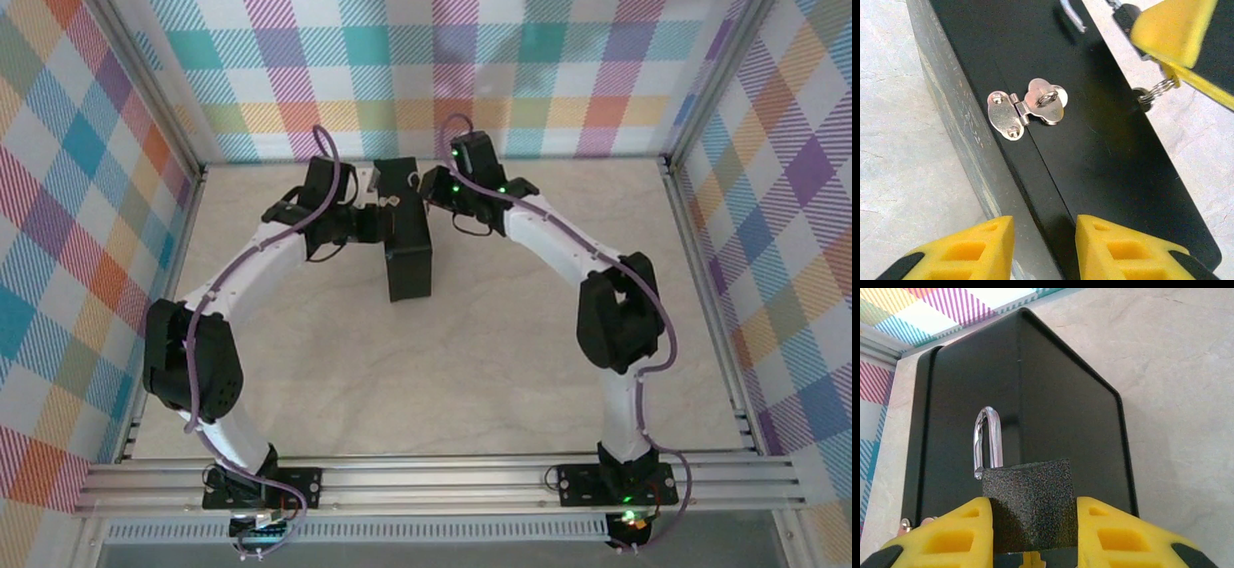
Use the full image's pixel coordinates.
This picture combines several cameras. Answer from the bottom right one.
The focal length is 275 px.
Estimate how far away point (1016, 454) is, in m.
0.12
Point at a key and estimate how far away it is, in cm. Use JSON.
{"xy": [1032, 565], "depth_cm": 8.5}
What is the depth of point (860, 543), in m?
0.53
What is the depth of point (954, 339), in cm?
50.2
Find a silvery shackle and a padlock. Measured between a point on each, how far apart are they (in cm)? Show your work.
Silvery shackle: pixel (984, 439), depth ≈ 12.8 cm
Padlock: pixel (1028, 504), depth ≈ 9.0 cm
Difference across the image ≈ 2.7 cm
Depth difference = 12.8 - 9.0 = 3.8 cm
Distance = sqrt(difference across the image^2 + depth difference^2) = sqrt(2.7^2 + 3.8^2) = 4.7 cm
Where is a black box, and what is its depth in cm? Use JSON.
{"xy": [1020, 389], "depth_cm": 12.8}
